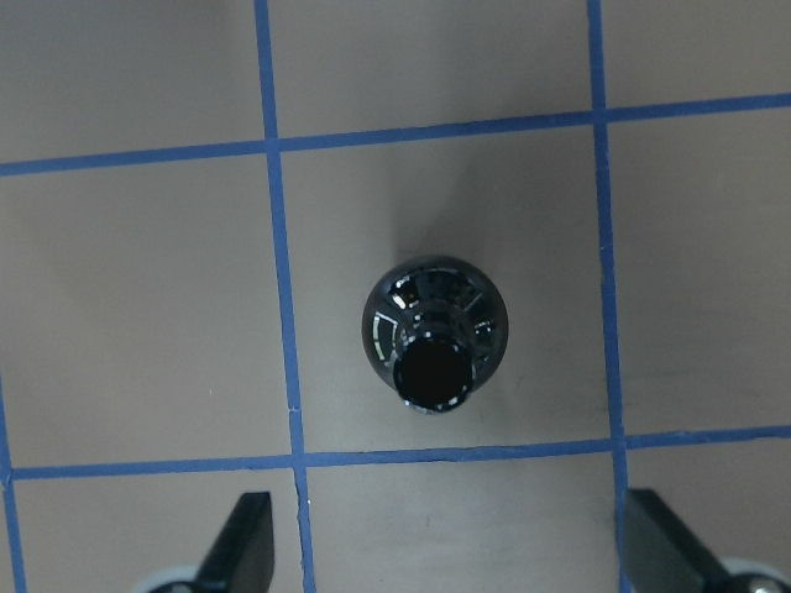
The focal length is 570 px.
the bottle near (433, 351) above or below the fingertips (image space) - above
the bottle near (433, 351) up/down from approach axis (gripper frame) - 0.04 meters up
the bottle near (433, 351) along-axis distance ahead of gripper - 0.02 meters
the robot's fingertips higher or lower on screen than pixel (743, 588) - higher
